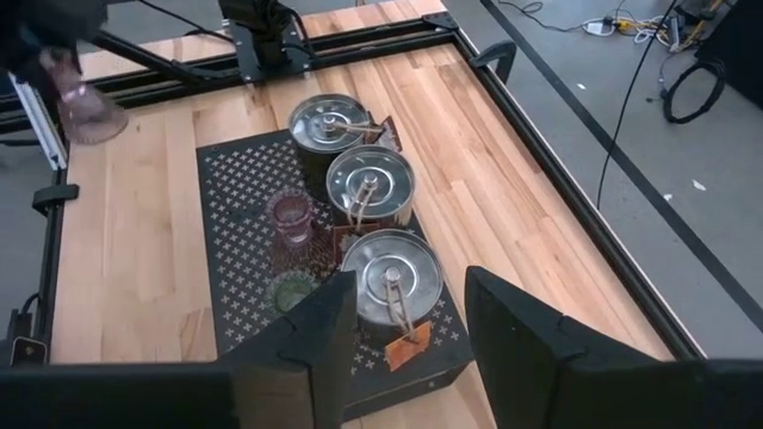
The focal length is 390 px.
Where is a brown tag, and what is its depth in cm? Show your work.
Pixel: (403, 347)
Opposite edges: (387, 360), (429, 332)
Apparent size = sqrt((429 - 387)^2 + (360 - 332)^2) = 50 px
True size: about 3.7 cm
Distance from the camera = focal length * true size / apparent size = 390 * 3.7 / 50 = 28.9 cm
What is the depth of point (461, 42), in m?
0.784
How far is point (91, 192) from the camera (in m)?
0.586
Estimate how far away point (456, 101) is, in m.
0.706
